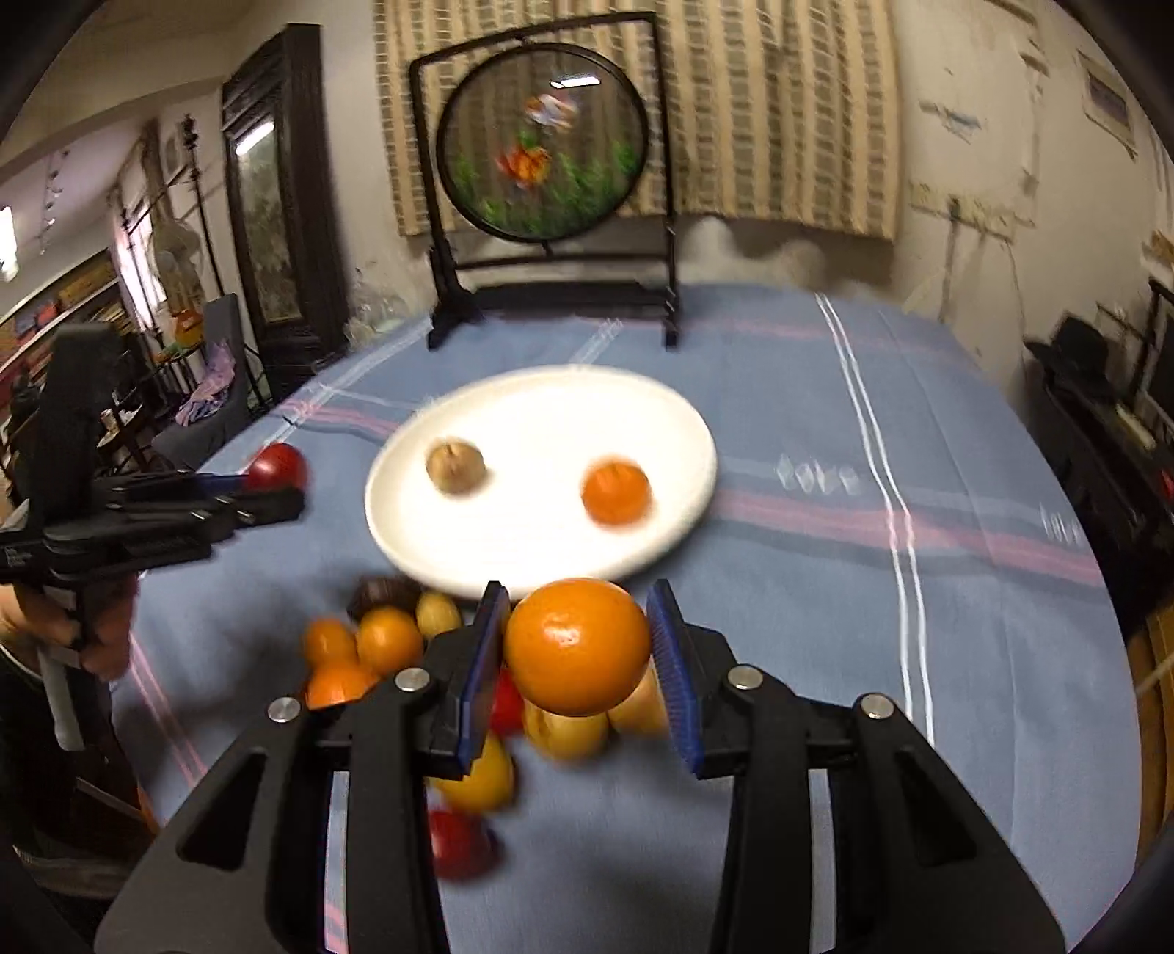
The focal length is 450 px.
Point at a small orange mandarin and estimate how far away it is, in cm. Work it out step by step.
Pixel: (617, 494)
Edge pixels: (582, 499), (648, 486)
Span in the image = √((648 - 582)² + (499 - 486)²) = 67 px
Real span ≈ 4.3 cm
Distance = focal length · real span / span in the image = 450 · 4.3 / 67 = 28.9 cm
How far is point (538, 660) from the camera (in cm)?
10.0
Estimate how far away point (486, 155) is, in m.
0.49
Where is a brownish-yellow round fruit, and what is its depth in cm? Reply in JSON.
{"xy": [560, 737], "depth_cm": 16.6}
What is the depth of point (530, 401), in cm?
41.2
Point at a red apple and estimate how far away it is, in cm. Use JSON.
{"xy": [462, 853], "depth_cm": 12.4}
